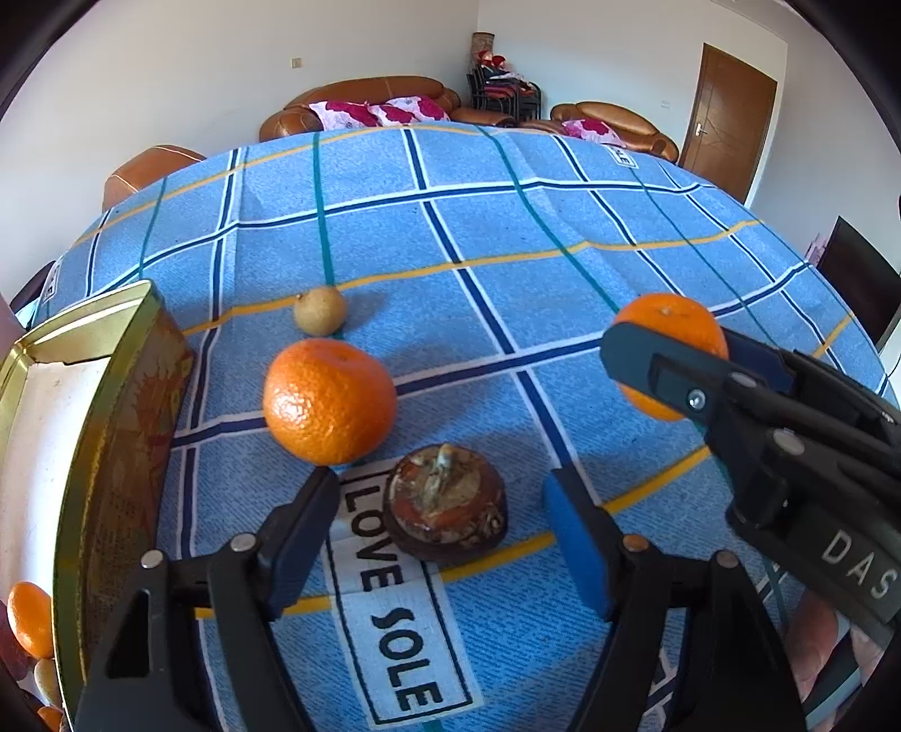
> Teleop here, how wide is the dark brown round mangosteen so I can set the jaws? Reply in plain English.
Roughly 3.8 cm.
> Estimate how far the dark brown round mangosteen at (448,516) lies from the blue checked worktop cloth at (563,237) in the physical scene. Reply in plain English.
Close to 21.3 cm.
